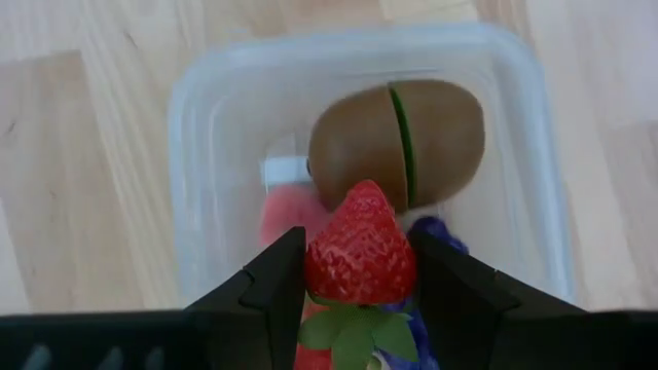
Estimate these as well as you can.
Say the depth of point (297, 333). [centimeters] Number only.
8.6

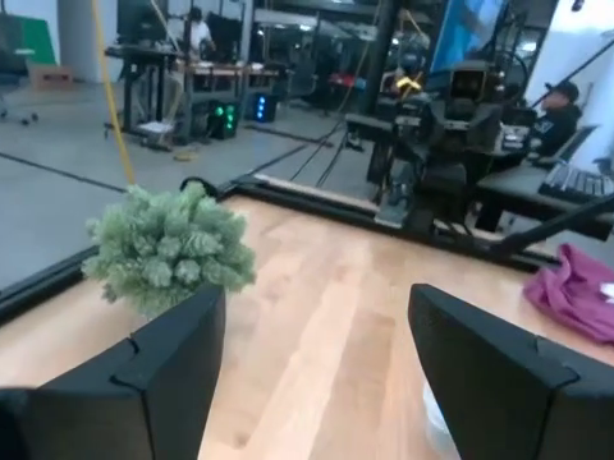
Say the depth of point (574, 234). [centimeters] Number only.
87.9

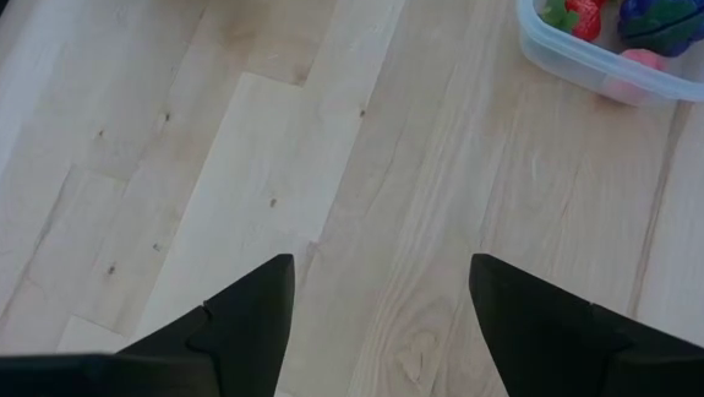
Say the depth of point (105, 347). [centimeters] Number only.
25.1

